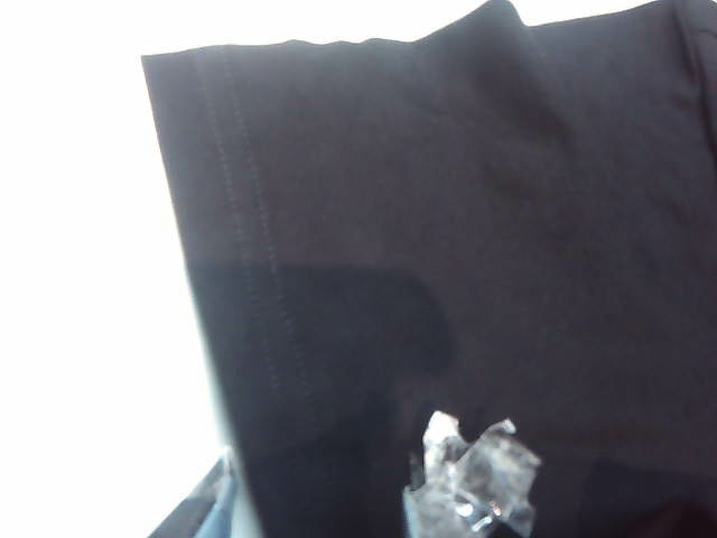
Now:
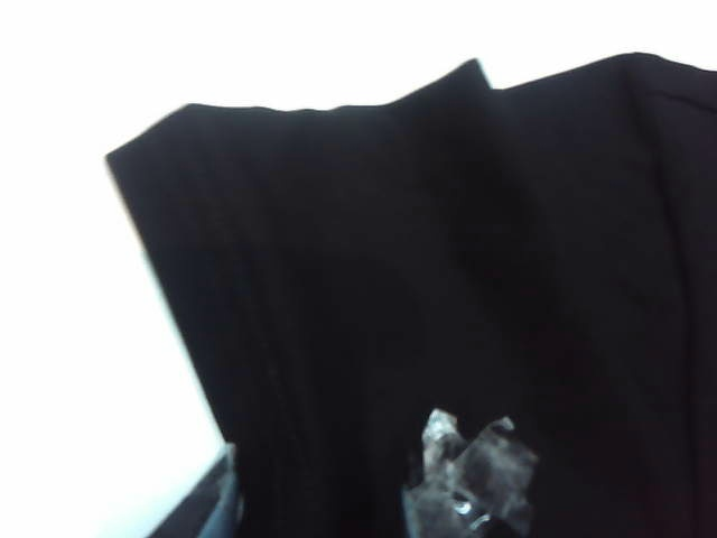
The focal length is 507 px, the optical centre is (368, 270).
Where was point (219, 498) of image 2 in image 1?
on the gripper
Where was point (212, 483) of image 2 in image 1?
on the gripper
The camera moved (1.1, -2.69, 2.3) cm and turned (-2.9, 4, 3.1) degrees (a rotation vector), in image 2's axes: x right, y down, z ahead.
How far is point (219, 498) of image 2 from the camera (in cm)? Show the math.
In image 1: it moves with the camera, so can't triangulate
Depth by eye ~ 8.4 cm
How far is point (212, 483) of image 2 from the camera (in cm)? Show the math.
In image 1: it moves with the camera, so can't triangulate
Depth by eye ~ 8.5 cm
